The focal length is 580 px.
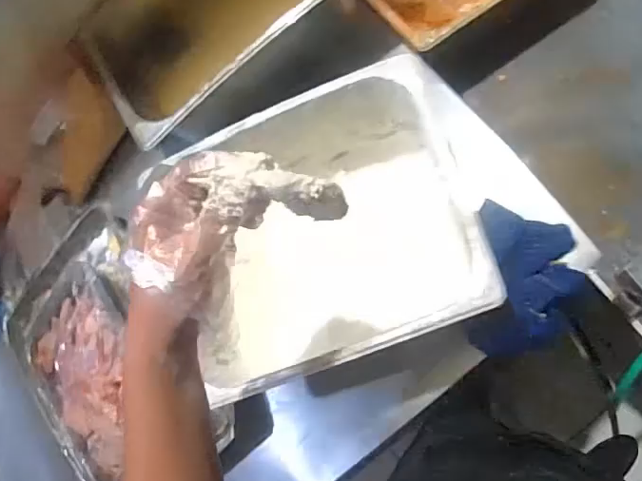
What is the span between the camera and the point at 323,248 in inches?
26.41

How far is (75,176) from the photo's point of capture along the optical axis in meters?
0.802

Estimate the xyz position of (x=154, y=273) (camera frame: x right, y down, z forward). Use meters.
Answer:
(-0.105, 0.019, 0.354)

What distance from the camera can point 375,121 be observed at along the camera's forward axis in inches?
25.03

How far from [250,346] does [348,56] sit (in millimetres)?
363

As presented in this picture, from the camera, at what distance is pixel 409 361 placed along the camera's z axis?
0.639m

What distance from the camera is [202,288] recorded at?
364 mm

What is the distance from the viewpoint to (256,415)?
679mm

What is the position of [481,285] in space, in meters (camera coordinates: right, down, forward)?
(0.141, 0.040, 0.499)

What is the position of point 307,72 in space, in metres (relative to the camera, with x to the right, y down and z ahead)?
(-0.022, -0.202, 0.688)

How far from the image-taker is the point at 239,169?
0.352 metres

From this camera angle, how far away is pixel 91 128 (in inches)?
31.04

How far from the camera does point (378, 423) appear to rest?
0.647 m
